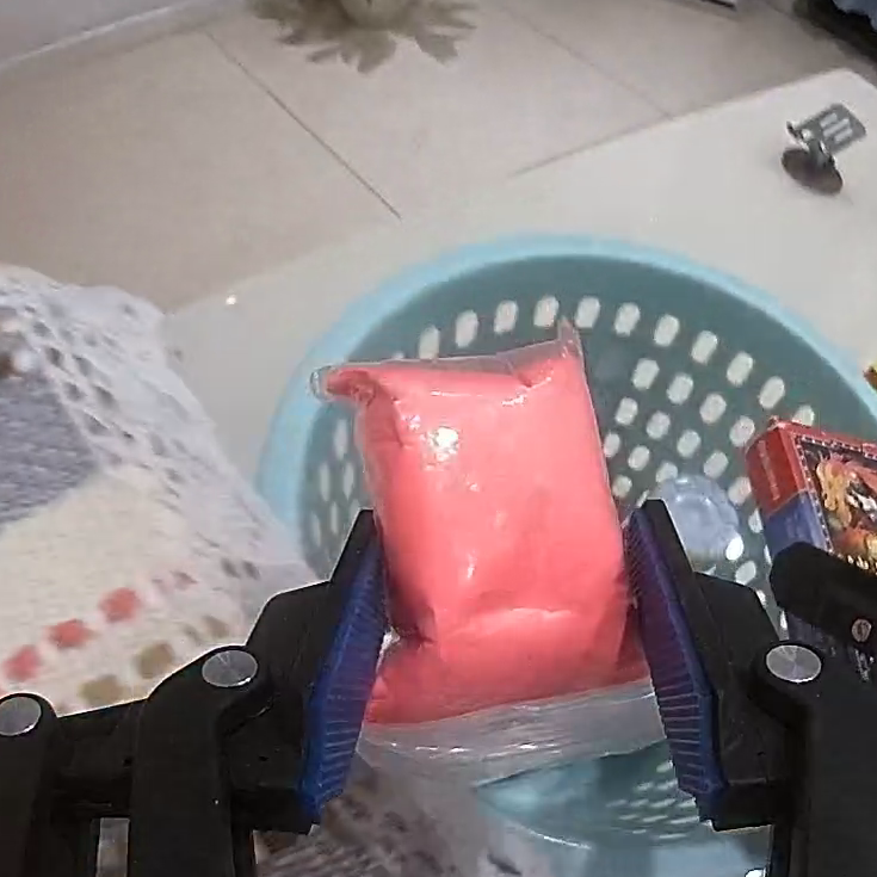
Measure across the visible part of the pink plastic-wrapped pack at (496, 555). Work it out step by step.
Actual span ≈ 3.6 cm
Edge pixels: (390, 576), (619, 533)
Span in the image = sqrt((619 - 390)^2 + (576 - 533)^2) = 233 px
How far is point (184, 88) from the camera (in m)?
1.45
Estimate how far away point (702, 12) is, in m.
2.25
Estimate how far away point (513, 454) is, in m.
0.11
